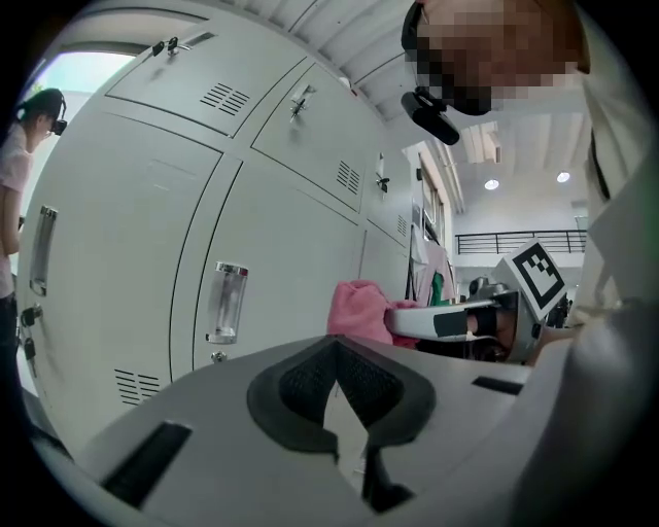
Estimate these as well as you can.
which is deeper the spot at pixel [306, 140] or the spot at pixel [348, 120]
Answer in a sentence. Between the spot at pixel [306, 140] and the spot at pixel [348, 120], the greater distance from the camera belongs to the spot at pixel [348, 120].
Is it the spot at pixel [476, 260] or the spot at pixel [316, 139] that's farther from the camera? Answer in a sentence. Of the spot at pixel [476, 260] and the spot at pixel [316, 139], the one farther from the camera is the spot at pixel [476, 260].
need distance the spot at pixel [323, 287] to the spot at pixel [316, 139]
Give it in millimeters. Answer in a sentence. The estimated distance from the spot at pixel [316, 139] to the spot at pixel [323, 287] is 306mm.
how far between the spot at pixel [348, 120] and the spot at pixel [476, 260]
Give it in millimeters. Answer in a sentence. distance from the spot at pixel [348, 120] to the spot at pixel [476, 260] is roughly 7049mm
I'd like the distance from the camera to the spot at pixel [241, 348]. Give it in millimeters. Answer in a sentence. Along the camera's viewing axis, the spot at pixel [241, 348] is 188mm out.
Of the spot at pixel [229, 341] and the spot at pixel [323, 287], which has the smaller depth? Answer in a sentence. Between the spot at pixel [229, 341] and the spot at pixel [323, 287], the one that comes first in depth is the spot at pixel [229, 341].
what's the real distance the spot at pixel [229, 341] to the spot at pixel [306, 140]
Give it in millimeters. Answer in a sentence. Taking depth into account, the spot at pixel [229, 341] and the spot at pixel [306, 140] are 370mm apart.
